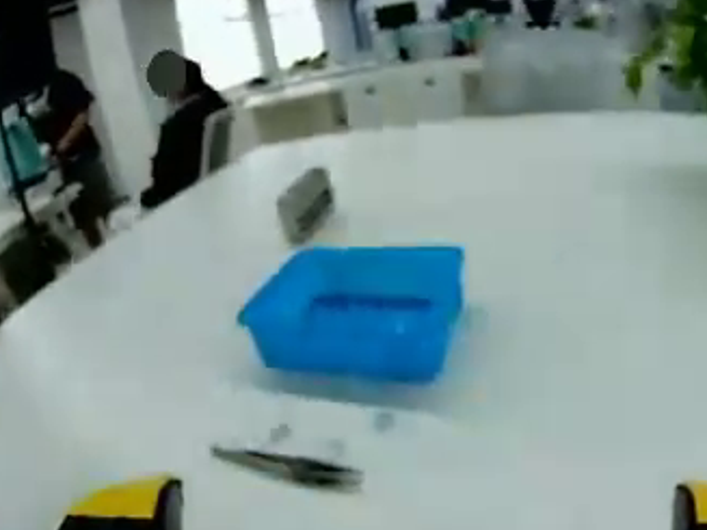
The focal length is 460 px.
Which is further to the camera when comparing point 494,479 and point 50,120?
point 50,120

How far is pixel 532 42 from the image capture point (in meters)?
1.334

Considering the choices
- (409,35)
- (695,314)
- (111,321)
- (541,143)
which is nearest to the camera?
(695,314)

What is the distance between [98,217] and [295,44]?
12.001ft

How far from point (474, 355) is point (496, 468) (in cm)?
10.8

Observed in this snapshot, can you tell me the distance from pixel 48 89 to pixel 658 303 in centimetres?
259.1

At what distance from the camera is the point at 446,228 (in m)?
0.546

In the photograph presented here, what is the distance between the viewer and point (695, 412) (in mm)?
226

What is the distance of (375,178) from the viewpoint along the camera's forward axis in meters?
0.778

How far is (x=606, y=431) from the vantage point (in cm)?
24.2

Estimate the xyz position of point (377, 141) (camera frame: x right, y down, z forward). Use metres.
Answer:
(0.050, -0.281, 1.022)

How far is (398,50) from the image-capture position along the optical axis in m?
4.802

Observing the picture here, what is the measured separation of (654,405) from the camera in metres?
0.244

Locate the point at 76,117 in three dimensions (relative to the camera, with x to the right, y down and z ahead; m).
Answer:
(-1.524, -0.768, 2.060)

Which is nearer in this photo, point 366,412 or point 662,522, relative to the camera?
point 662,522

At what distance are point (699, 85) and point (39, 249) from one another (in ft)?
7.640

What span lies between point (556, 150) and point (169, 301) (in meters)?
0.664

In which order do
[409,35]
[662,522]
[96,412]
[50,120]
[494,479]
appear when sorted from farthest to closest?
[409,35] > [50,120] > [96,412] > [494,479] > [662,522]

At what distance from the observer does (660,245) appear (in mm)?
401

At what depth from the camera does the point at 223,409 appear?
0.350 meters

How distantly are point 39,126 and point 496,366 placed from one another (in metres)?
2.451

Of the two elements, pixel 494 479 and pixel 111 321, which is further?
pixel 111 321

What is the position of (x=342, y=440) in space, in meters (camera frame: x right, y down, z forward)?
(-0.010, 0.119, 0.297)
